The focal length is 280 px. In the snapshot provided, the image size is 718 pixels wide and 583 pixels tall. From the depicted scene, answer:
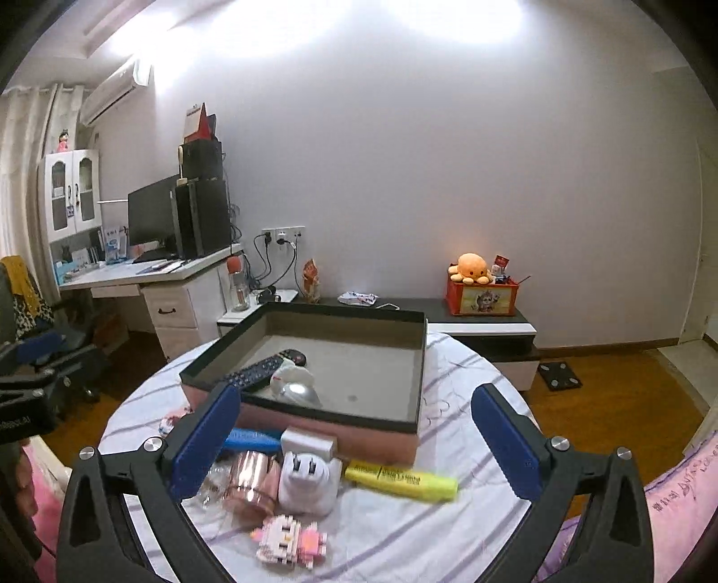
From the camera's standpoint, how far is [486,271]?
3.775 feet

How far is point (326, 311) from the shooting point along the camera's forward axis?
460 mm

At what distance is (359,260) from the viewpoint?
139.4cm

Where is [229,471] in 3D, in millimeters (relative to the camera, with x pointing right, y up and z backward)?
(-123, -162, -218)

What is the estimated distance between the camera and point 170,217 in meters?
1.24

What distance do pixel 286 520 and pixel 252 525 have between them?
0.127 ft

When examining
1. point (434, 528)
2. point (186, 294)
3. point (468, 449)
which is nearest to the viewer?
point (434, 528)

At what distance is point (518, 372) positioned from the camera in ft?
3.54

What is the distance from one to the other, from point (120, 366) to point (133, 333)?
46.7 centimetres

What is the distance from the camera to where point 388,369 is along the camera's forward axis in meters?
0.38

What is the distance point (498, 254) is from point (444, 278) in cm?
32.6

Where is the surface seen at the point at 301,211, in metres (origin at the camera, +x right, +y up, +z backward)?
(-0.266, 0.486, -1.327)

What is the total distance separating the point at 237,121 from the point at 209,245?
71.4cm

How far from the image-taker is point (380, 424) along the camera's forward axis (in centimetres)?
22.3

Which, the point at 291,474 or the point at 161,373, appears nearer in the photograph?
the point at 291,474

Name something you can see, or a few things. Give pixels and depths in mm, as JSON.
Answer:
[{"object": "rose-gold cylinder", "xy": [251, 482], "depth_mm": 179}, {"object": "silver mouse", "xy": [298, 389], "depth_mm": 278}, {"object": "shallow pink box", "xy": [315, 426], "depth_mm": 239}, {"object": "white plug adapter", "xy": [308, 486], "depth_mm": 179}, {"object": "yellow highlighter", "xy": [401, 480], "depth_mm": 204}]

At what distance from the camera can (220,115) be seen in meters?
1.15

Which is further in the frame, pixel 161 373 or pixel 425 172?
pixel 425 172
